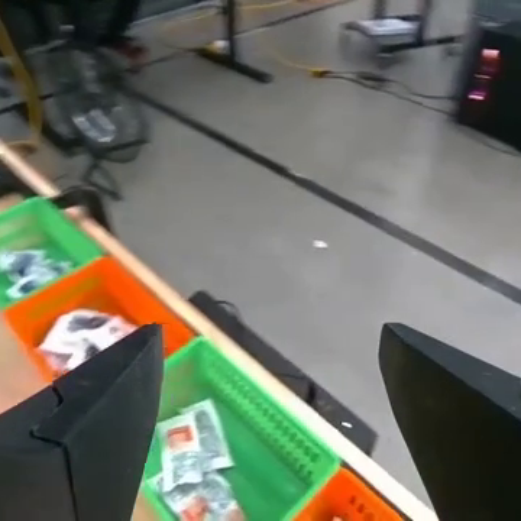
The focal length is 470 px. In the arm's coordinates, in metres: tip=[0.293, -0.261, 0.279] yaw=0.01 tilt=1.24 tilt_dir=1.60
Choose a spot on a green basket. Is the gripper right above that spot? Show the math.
Green basket: pixel (285, 468)
Spot straight below the gripper: below the image
Gap right in the image ≈ 0.016 m
Gap up in the image ≈ 0.105 m
Image right, in the arm's axes = (cos(yaw), sin(yaw)) = (cos(0.01), sin(0.01)) = (1.000, 0.010)
Image up, in the arm's axes = (-sin(yaw), cos(yaw)) = (-0.010, 1.000)
Move = gap right · image right + gap up · image up = 0.016 · (1.000, 0.010) + 0.105 · (-0.010, 1.000) = (0.015, 0.105) m
Goal = tip + move = (0.293, -0.261) + (0.015, 0.105) = (0.308, -0.156) m
Length of the move = √(0.015² + 0.105²) = 0.106 m
Lined up (within 0.02 m)? 0.106 ≥ 0.02, so no
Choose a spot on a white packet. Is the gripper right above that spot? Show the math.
White packet: pixel (214, 447)
Spot straight below the gripper: below the image
Gap right in the image ≈ -0.040 m
Gap up in the image ≈ 0.119 m
Image right, in the arm's axes = (cos(yaw), sin(yaw)) = (cos(0.01), sin(0.01)) = (1.000, 0.010)
Image up, in the arm's axes = (-sin(yaw), cos(yaw)) = (-0.010, 1.000)
Move = gap right · image right + gap up · image up = -0.040 · (1.000, 0.010) + 0.119 · (-0.010, 1.000) = (-0.041, 0.119) m
Goal = tip + move = (0.293, -0.261) + (-0.041, 0.119) = (0.252, -0.142) m
Length of the move = √((-0.041)² + 0.119²) = 0.126 m
Lined up (within 0.02 m)? 0.126 ≥ 0.02, so no
